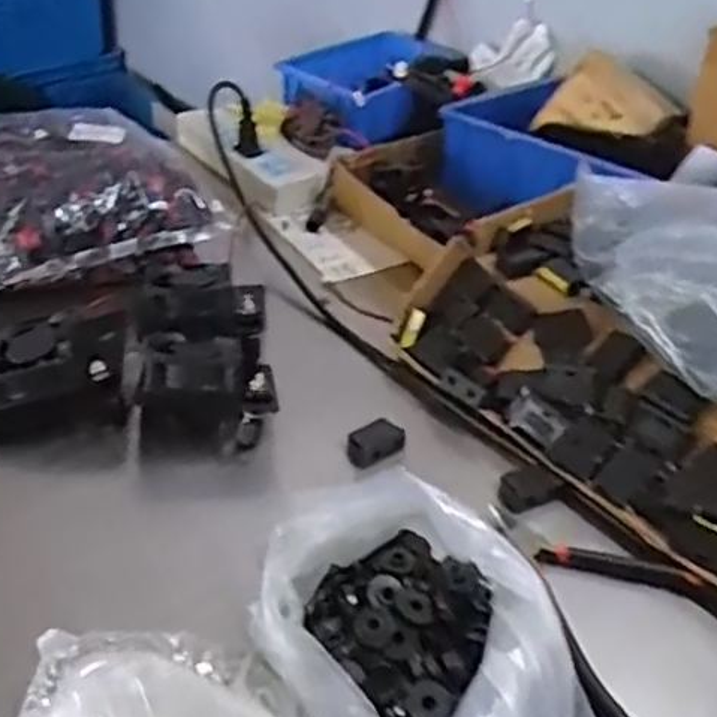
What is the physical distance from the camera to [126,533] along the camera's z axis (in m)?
0.540

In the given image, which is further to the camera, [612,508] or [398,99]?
[398,99]

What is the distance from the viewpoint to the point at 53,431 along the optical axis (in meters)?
0.538

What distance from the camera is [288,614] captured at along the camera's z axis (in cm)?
40.0

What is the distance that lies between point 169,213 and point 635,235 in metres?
0.334

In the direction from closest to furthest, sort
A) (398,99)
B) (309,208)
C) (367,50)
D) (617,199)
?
(617,199), (309,208), (398,99), (367,50)

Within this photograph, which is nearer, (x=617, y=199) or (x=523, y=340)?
(x=617, y=199)

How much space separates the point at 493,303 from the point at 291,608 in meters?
0.283

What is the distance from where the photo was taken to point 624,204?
1.733ft

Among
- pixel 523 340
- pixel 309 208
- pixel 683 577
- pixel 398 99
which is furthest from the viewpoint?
pixel 398 99

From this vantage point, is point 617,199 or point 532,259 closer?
point 617,199

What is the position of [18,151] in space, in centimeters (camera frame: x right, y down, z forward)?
(-26.9, -16.4, 65.0)

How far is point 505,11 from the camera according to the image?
103.4cm

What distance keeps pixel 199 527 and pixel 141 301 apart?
16.7 centimetres

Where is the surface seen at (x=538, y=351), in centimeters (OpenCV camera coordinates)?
(12.2, -0.5, 57.9)

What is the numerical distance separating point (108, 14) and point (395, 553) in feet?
4.488

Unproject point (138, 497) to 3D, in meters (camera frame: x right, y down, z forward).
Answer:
(-0.144, 0.091, 0.548)

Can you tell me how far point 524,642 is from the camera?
373mm

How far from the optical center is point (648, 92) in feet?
2.527

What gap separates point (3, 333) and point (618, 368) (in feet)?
1.344

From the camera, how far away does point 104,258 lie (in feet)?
2.050

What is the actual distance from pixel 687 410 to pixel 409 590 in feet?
0.727

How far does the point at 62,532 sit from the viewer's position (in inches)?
21.01
